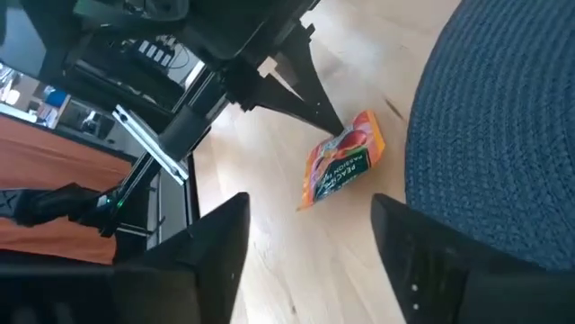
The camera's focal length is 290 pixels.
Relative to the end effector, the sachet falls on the right.
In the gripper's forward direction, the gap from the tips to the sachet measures 8.2 cm.
